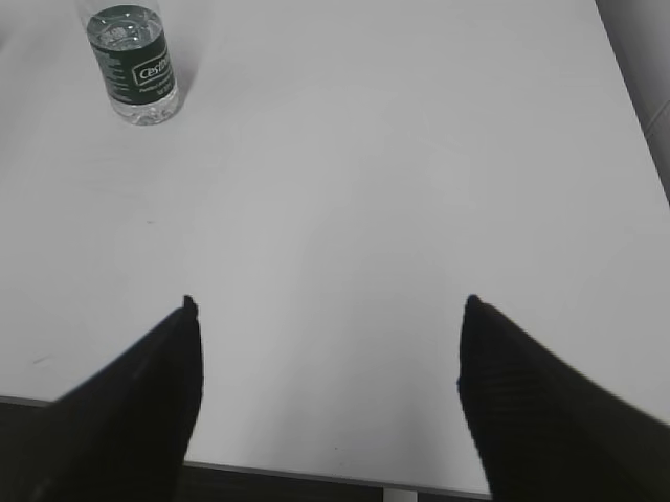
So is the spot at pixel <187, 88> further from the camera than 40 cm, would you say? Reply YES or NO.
YES
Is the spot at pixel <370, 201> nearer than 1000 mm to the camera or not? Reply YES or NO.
YES
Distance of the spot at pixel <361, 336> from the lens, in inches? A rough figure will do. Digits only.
14
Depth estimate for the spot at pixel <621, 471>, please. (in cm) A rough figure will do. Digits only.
6
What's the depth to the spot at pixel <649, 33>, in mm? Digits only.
585
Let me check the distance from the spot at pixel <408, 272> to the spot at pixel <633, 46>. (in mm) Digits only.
447
